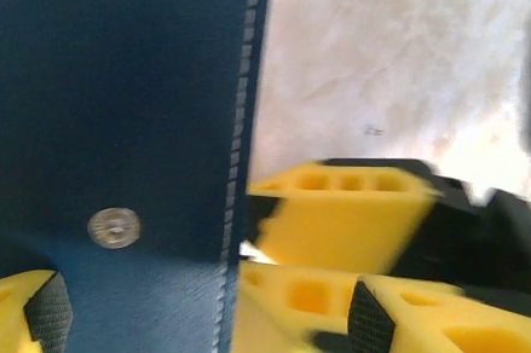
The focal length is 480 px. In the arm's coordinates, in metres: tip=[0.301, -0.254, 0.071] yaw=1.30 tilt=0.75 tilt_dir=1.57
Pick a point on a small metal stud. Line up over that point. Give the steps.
Small metal stud: at (113, 227)
Going straight down, the gripper lands at: (185, 280)
Offset right in the picture ~ -0.014 m
Offset up in the picture ~ 0.016 m
Picture right, in the arm's axes = (cos(yaw), sin(yaw)) = (cos(1.30), sin(1.30)) = (0.267, 0.964)
Picture up, in the arm's axes = (-sin(yaw), cos(yaw)) = (-0.964, 0.267)
Move = offset right * picture right + offset up * picture up = -0.014 * (0.267, 0.964) + 0.016 * (-0.964, 0.267) = (-0.019, -0.009) m
Goal = tip + move = (0.301, -0.254) + (-0.019, -0.009) = (0.282, -0.263) m
Distance to move = sqrt((-0.019)**2 + (-0.009)**2) = 0.021 m
Lined up before moving (within 0.02 m)? 0.021 >= 0.02, so no
